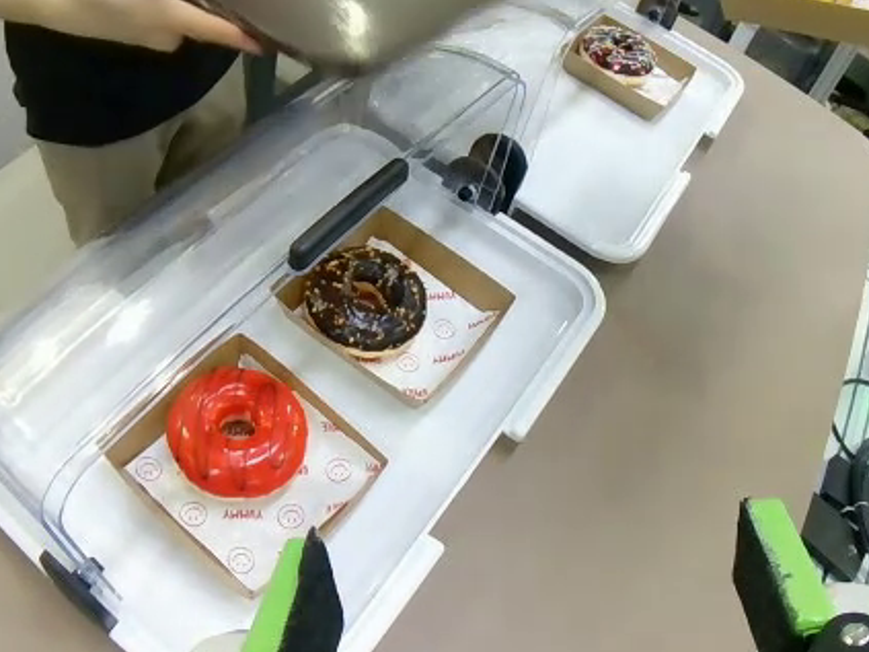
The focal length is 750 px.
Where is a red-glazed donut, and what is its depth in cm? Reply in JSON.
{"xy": [237, 426], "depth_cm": 50.0}
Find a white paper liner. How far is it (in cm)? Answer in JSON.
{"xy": [243, 531], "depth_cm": 45.8}
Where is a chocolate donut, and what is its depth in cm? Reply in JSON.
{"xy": [366, 299], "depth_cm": 59.0}
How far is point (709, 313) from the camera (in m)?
0.810
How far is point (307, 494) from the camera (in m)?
0.491
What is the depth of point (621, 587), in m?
0.556
